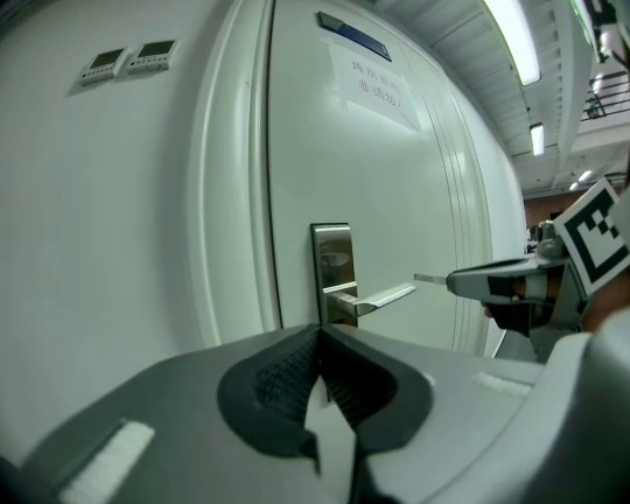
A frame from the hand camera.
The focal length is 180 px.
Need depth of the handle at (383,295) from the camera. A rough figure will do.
0.25 meters
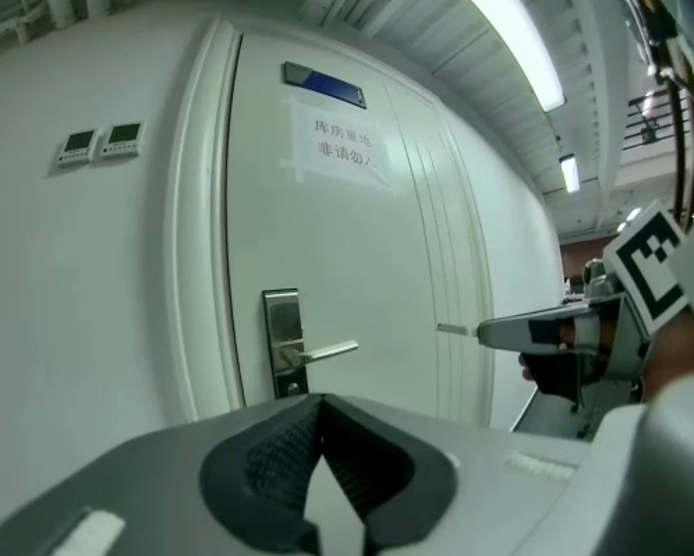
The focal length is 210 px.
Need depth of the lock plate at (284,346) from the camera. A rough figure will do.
0.36 meters
